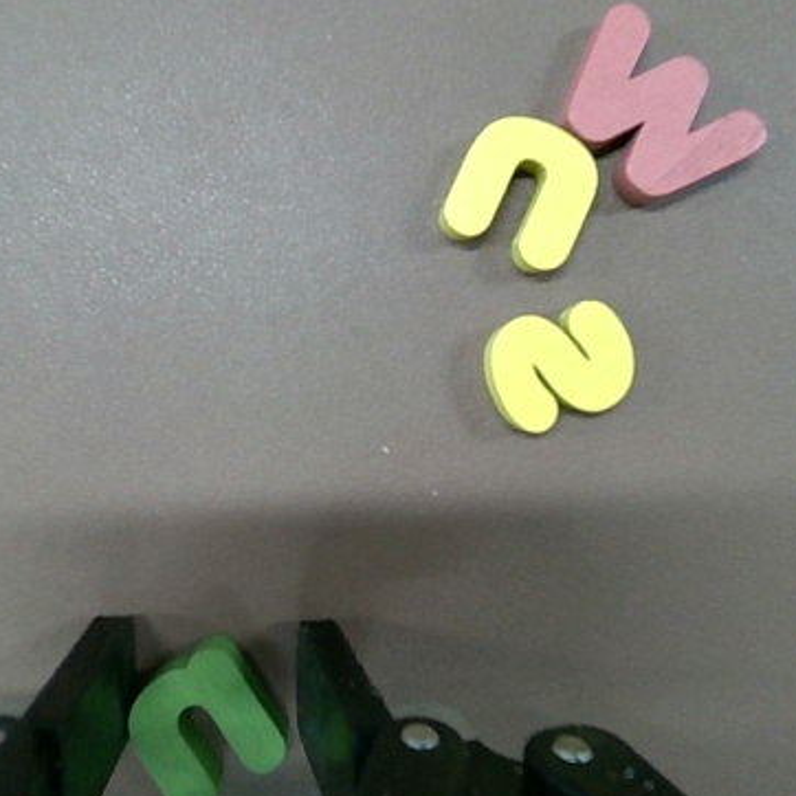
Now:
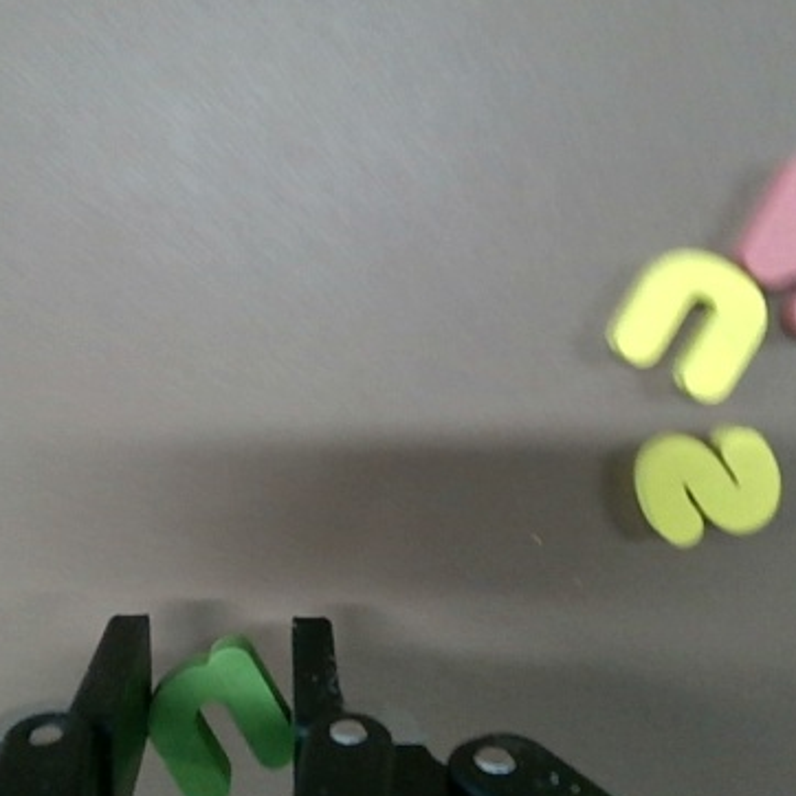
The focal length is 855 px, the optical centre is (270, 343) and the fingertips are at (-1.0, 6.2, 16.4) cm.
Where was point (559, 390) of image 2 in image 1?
[396, 284]
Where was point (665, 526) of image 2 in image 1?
[518, 415]
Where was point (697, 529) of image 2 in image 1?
[552, 413]
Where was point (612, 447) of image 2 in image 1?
[456, 339]
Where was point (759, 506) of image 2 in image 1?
[614, 381]
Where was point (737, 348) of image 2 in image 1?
[571, 213]
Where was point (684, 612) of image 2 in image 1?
[551, 512]
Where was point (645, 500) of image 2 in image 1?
[495, 389]
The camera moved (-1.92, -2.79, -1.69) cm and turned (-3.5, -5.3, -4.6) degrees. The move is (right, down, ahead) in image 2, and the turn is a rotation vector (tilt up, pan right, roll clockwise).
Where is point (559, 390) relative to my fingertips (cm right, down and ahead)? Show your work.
In image 1: (396, 284)
Lens distortion: small
Without the rotation = (396, 284) rotated by (3.5, 5.3, 4.6) degrees = (486, 243)
Parallax in y = 243 - 390 = -147 px
Pixels from centre = 243 - 343 = -100 px
Depth = (focal length * move down - pixels from centre * move ahead) / parallax = (855 * (-2.79) - (-100) * (-1.69)) / (-147) = (-2385.45 - 169) / (-147) = -2554.45 / (-147) = 17.4 cm
Right of the camera = (x - centre x) * depth / focal length = (559 - 270) * 17.4 / 855 = 5.9 cm
Down from the camera = (y - centre y) * depth / focal length = (390 - 343) * 17.4 / 855 = 1.0 cm
From the fingertips = (right, down, depth) - fingertips = (5.9, 1.0, 17.4) - (-1.0, 6.2, 16.4) = (6.9, -5.2, 1.0) cm
Between the fingers? no
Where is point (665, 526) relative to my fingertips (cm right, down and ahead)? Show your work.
In image 1: (518, 415)
Lens distortion: small
Without the rotation = (518, 415) rotated by (3.5, 5.3, 4.6) degrees = (600, 387)
Parallax in y = 387 - 526 = -139 px
Pixels from centre = 387 - 343 = 44 px
Depth = (focal length * move down - pixels from centre * move ahead) / parallax = (855 * (-2.79) - 44 * (-1.69)) / (-139) = (-2385.45 - (-74.36)) / (-139) = -2311.09 / (-139) = 16.6 cm
Right of the camera = (x - centre x) * depth / focal length = (665 - 270) * 16.6 / 855 = 7.7 cm
Down from the camera = (y - centre y) * depth / focal length = (526 - 343) * 16.6 / 855 = 3.6 cm
From the fingertips = (right, down, depth) - fingertips = (7.7, 3.6, 16.6) - (-1.0, 6.2, 16.4) = (8.7, -2.6, 0.2) cm
Between the fingers? no
